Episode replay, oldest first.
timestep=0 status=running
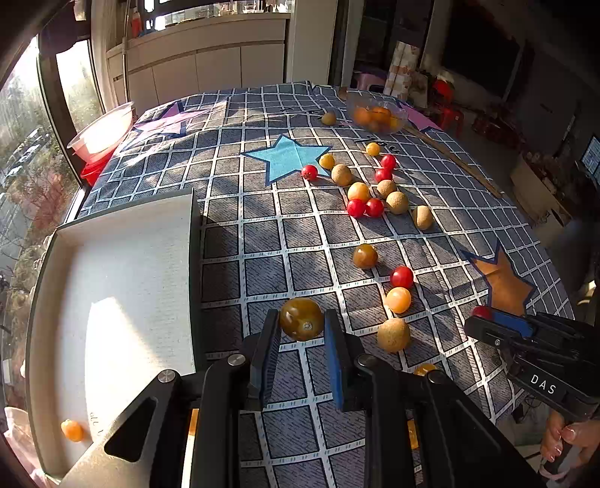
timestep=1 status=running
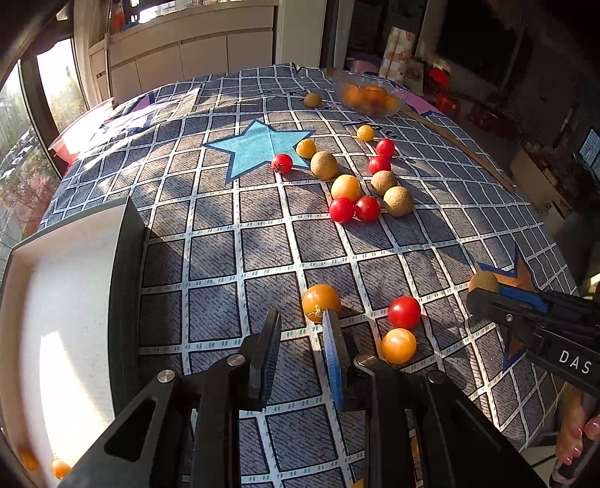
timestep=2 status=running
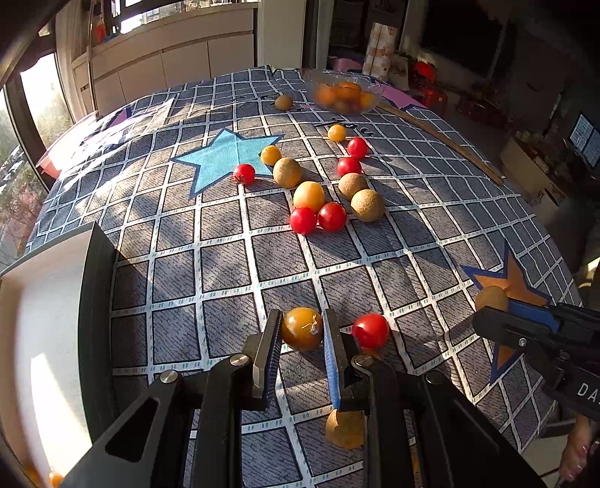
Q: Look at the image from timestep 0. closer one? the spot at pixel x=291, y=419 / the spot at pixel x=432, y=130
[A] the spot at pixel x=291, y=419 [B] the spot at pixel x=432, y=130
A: [A]
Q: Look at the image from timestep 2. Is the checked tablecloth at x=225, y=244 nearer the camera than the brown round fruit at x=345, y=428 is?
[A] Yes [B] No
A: [B]
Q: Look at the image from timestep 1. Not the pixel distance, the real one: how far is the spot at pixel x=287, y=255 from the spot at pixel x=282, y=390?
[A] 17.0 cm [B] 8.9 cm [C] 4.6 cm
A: [B]
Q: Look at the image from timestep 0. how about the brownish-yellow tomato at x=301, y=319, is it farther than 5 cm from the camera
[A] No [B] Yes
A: [B]
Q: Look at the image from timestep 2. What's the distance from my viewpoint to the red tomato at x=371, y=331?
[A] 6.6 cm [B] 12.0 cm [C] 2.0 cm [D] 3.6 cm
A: [B]
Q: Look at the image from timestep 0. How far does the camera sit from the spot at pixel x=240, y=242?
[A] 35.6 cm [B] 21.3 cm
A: [B]
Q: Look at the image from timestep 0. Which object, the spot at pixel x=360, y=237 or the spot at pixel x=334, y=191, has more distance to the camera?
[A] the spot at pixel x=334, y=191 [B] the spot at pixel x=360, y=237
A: [A]
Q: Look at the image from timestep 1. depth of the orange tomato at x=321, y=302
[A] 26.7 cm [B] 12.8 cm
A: [B]
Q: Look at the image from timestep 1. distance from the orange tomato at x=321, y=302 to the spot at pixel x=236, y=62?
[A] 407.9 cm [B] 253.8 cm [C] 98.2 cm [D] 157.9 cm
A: [D]
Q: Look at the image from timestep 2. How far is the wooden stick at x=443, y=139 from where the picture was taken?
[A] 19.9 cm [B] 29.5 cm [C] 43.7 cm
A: [B]
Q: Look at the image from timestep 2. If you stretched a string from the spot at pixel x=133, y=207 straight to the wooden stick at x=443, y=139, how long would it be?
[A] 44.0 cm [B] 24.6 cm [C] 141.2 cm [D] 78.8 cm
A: [A]
